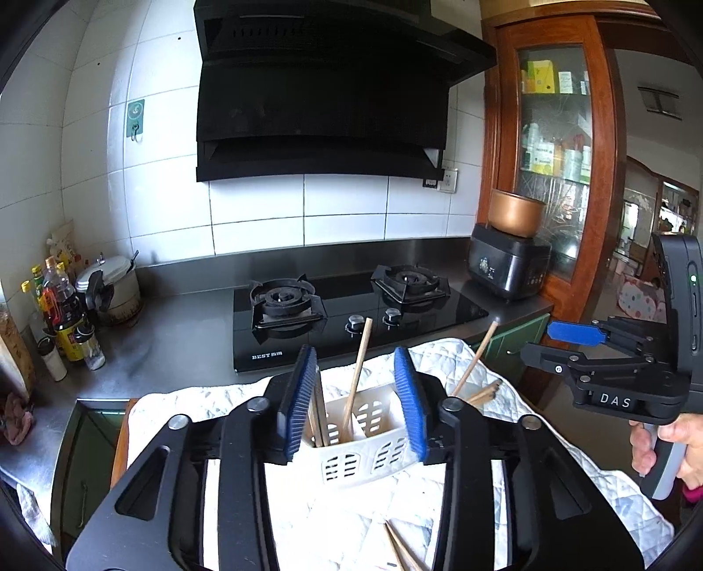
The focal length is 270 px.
Along the viewing direction, how far away is the white slotted utensil holder seen at (x=360, y=457), in millimeters? A rough figure will do. Digits only.
Answer: 261
Along the viewing direction, how far away is the surface at (x=390, y=228), in millimeters? A rough figure will do. Digits only.
Answer: 1101
Along the viewing direction, how far away is the surface at (x=210, y=352), in millimeters? A rough figure will do. Digits only.
Answer: 585
Along the viewing direction, how far away is the surface at (x=168, y=101), in millimeters? A rough figure will do. Digits only.
Answer: 586
Along the viewing direction, how far away is the surface at (x=470, y=272), in millimeters? A rough figure will do. Digits only.
Answer: 1026
Along the viewing direction, how far away is the surface at (x=208, y=225), in millimeters? A rough figure will do. Digits only.
Answer: 830
Determine whether the surface at (x=199, y=190) is located at a distance greater than 300 mm from the camera. Answer yes or no.
Answer: yes
Is the surface at (x=473, y=74) at less than 1600 mm from the camera? Answer yes or no.
Answer: yes
